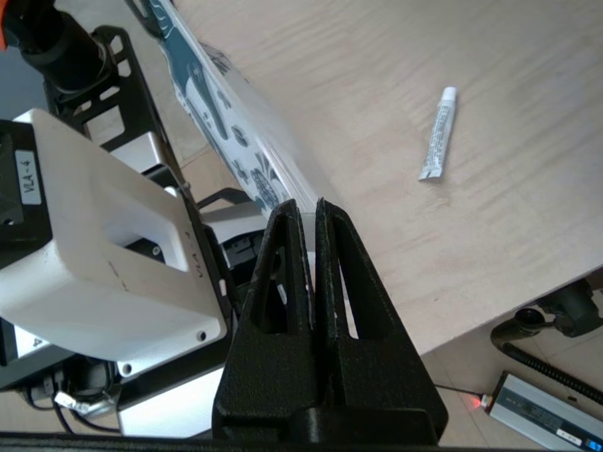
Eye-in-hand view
pixel (48,351) distance to camera: 456 millimetres
pixel (565,134) distance to camera: 287 millimetres
pixel (418,311) distance to camera: 292 millimetres
pixel (59,392) distance to camera: 464 millimetres
pixel (471,147) distance to camera: 303 millimetres
